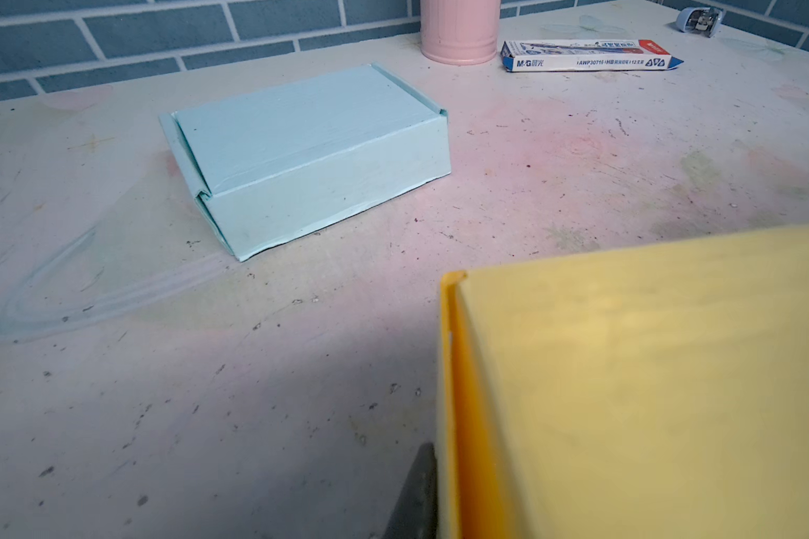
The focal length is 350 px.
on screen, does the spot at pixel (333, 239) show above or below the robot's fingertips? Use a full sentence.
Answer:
The spot at pixel (333, 239) appears above the robot's fingertips in the 2D image.
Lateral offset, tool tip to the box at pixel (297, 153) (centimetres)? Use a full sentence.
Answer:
The side-to-side move that centers the gripper on the box at pixel (297, 153) is 9.0 cm to the left.
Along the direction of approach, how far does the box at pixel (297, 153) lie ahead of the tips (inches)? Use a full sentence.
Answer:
For the fingertips to be even with the box at pixel (297, 153), the arm must advance 5.8 in.
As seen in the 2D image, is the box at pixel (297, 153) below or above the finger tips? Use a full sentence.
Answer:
In the 2D image, the box at pixel (297, 153) is above the finger tips.
